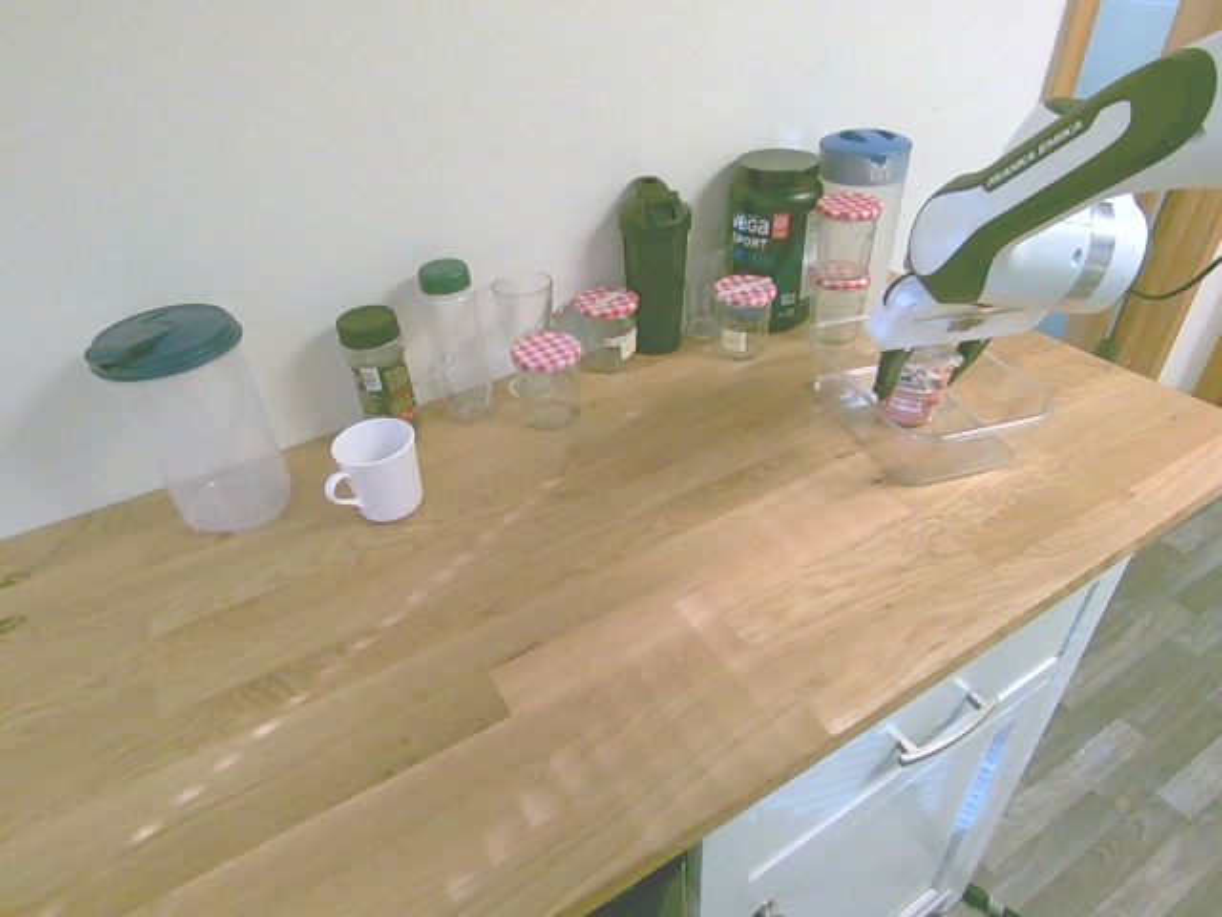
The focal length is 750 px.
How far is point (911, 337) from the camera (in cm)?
77.3
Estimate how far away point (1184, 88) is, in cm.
41.1
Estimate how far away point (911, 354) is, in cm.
80.9
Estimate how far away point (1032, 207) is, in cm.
50.6
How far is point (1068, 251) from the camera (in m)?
0.57
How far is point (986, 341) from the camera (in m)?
0.82
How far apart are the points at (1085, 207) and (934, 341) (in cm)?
30.3
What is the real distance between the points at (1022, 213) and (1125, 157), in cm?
7.6
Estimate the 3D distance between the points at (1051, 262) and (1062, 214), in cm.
8.4
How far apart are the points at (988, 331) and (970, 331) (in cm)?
2.3
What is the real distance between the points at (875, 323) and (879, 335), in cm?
1.3
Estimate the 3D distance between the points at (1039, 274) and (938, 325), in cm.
18.9
